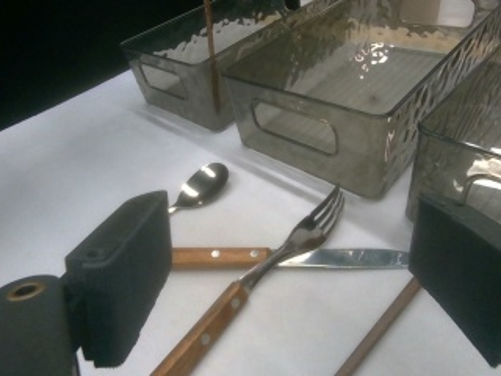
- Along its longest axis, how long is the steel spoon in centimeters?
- I'd put the steel spoon at 5.2 centimeters.
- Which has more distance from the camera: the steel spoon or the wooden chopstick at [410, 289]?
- That's the steel spoon.
